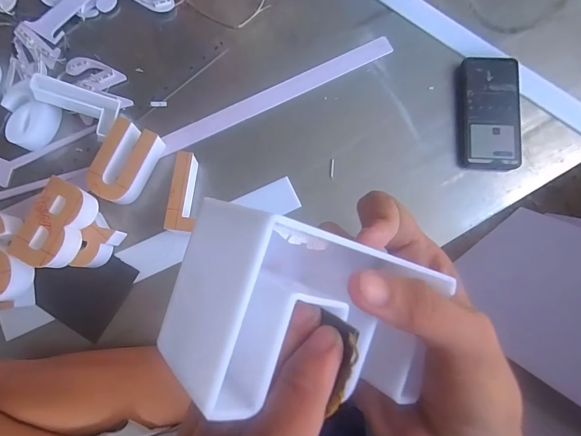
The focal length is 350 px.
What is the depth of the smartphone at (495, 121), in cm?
50.9
